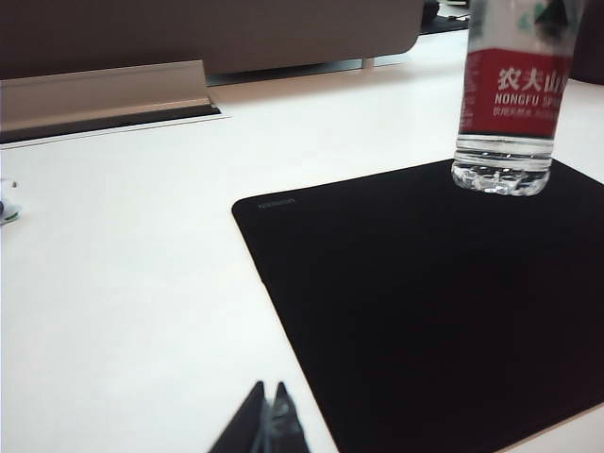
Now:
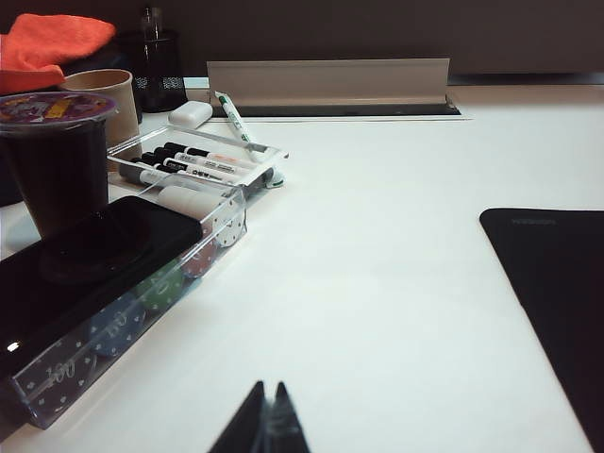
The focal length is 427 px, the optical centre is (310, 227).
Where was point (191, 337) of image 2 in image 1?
out of view
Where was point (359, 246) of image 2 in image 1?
[106, 266]
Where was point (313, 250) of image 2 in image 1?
[53, 283]
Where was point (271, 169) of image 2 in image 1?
[1, 202]
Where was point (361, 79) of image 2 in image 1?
[114, 89]
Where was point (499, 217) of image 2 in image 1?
[247, 205]
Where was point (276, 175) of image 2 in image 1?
[7, 208]
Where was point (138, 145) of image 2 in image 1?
out of view
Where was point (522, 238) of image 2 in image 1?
[267, 221]
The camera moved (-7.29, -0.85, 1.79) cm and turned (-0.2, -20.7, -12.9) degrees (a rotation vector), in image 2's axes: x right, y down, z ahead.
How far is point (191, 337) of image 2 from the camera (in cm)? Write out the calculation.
Same point in image 1: out of view, so can't triangulate
Estimated depth ≈ 27.4 cm
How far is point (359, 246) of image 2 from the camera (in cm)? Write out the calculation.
Same point in image 1: (106, 266)
Lens distortion: small
With the camera's turn undone = (106, 266) rotated by (0.2, 20.7, 12.9) degrees = (270, 235)
Parallax in x = 270 - 359 = -89 px
Pixels from centre = 270 - 310 = -40 px
Depth = (focal length * move right - pixels from centre * move ahead) / parallax = (427 * (-7.29) - (-40) * 1.79) / (-89) = (-3112.83 - (-71.6)) / (-89) = -3041.23 / (-89) = 34.2 cm
